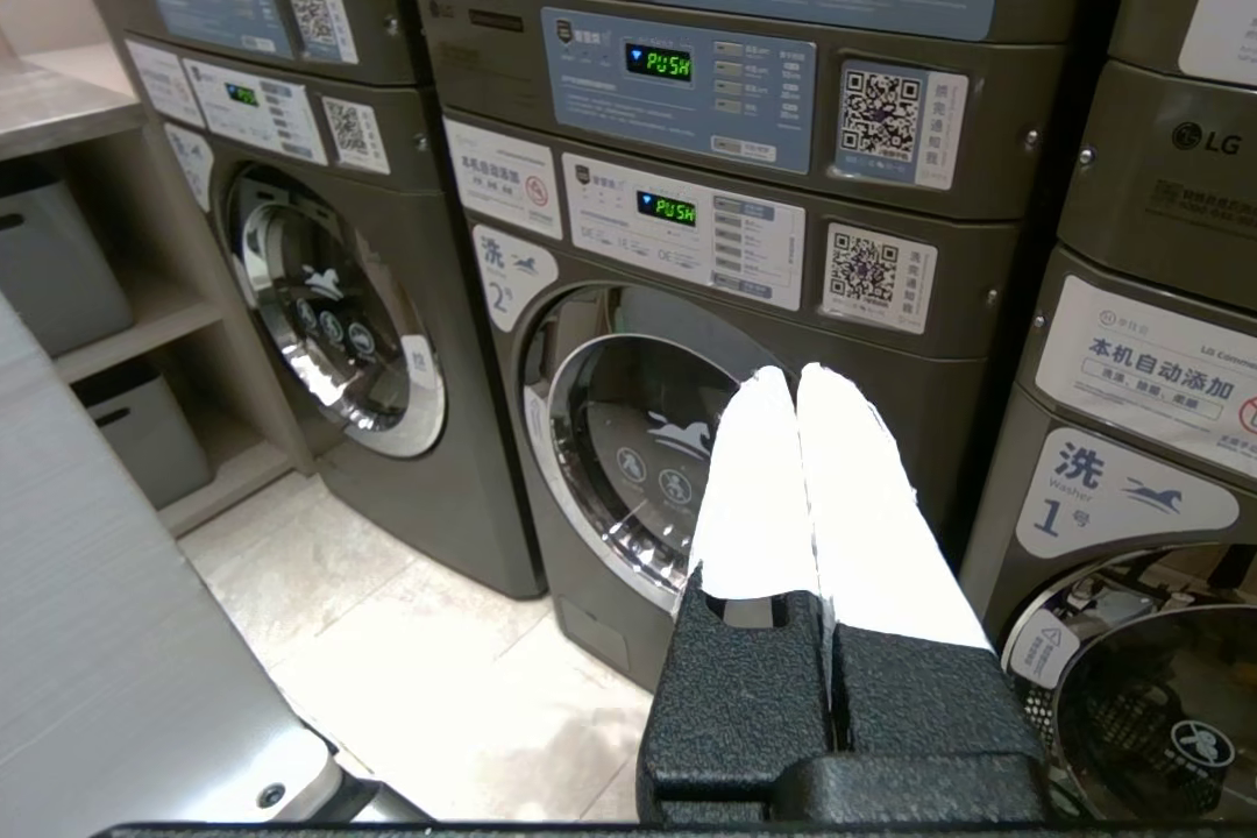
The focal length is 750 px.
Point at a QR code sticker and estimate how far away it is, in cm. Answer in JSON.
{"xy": [881, 97], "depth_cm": 58.3}
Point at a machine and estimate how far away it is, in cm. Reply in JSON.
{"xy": [306, 149], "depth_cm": 104.3}
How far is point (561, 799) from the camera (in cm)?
122.9
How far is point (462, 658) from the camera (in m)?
1.44
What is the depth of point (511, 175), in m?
0.84
